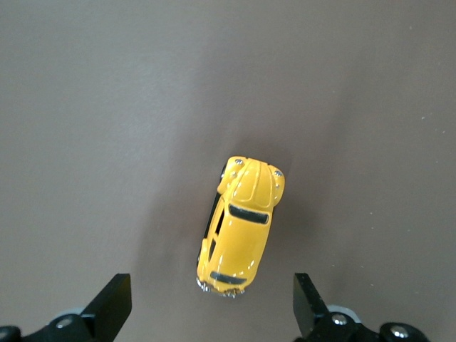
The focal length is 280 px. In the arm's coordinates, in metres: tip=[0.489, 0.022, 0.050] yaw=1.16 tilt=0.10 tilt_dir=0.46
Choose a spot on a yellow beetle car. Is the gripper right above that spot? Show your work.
Yellow beetle car: pixel (240, 226)
Where the gripper would land: (212, 254)
Offset right in the picture ≈ 0.021 m
Offset up in the picture ≈ 0.020 m
Picture right, in the arm's axes = (cos(yaw), sin(yaw)) = (cos(1.16), sin(1.16)) = (0.399, 0.917)
Picture up, in the arm's axes = (-sin(yaw), cos(yaw)) = (-0.917, 0.399)
Move = offset right × picture right + offset up × picture up = 0.021 × (0.399, 0.917) + 0.020 × (-0.917, 0.399) = (-0.010, 0.027) m
New position = tip + move = (0.489, 0.022) + (-0.010, 0.027) = (0.479, 0.049) m
Distance to move = √((-0.010)² + 0.027²) = 0.029 m
Lined up (within 0.02 m)? 0.029 ≥ 0.02, so no
